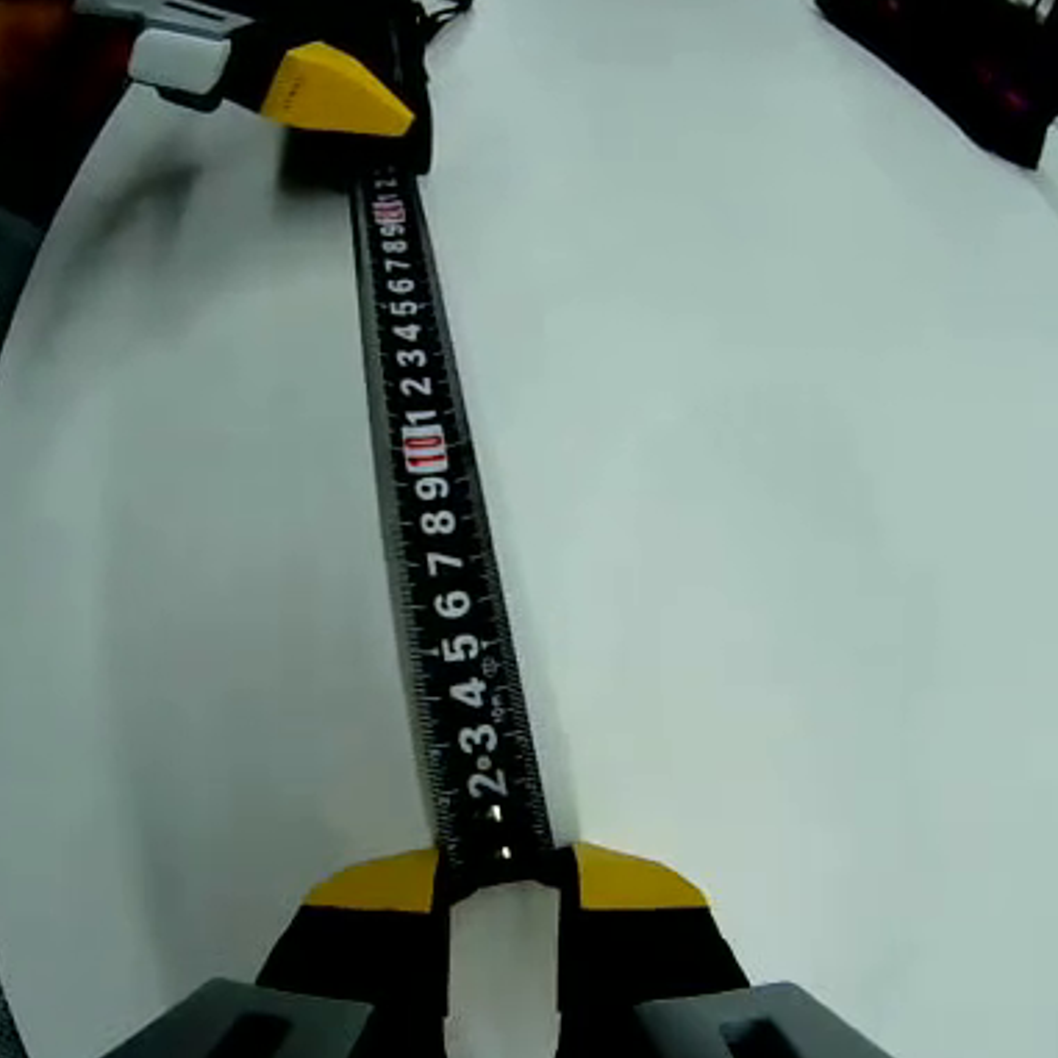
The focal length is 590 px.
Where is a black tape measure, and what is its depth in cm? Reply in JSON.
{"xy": [473, 726], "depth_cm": 11.6}
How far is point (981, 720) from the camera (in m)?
0.13
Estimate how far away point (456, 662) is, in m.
0.12
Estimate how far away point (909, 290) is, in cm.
16.9
